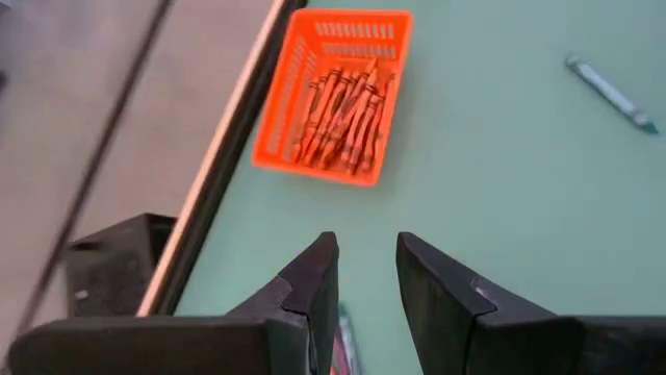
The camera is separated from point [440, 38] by 33.9 centimeters.
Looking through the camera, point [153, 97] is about 146.9 centimeters away.
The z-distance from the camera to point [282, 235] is 33.4 centimeters.
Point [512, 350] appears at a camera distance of 4.7 centimeters.
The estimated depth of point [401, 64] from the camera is 28.7 centimeters.
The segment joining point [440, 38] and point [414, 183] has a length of 15.3 centimeters.
